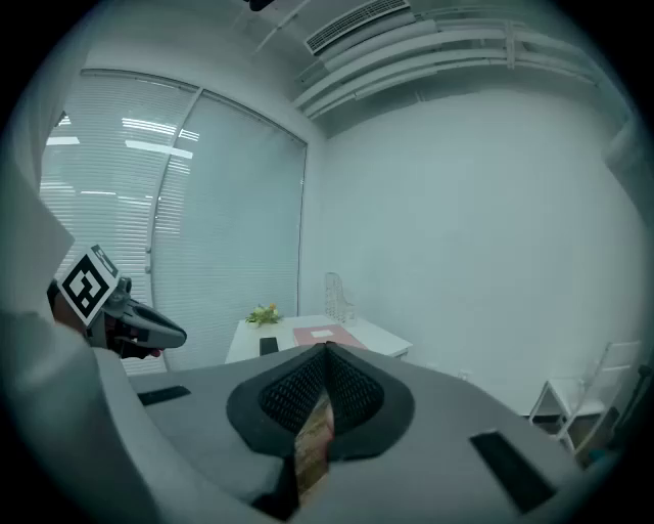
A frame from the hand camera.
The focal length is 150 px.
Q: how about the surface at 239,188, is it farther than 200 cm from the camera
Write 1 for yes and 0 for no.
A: 0
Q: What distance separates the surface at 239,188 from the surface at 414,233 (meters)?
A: 1.34
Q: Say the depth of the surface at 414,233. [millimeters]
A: 1024
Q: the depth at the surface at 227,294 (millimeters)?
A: 961
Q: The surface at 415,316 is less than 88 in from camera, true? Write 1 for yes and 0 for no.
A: 1
